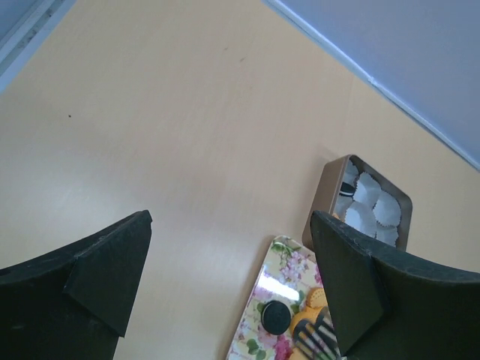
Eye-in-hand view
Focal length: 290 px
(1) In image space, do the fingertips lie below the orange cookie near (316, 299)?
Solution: No.
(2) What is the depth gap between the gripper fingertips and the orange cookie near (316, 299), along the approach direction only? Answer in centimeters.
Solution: Approx. 6.8cm.
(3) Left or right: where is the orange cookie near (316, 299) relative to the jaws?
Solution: Right, no doubt.
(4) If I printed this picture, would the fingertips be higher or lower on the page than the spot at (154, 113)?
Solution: In the picture, the fingertips appear lower than the spot at (154, 113).
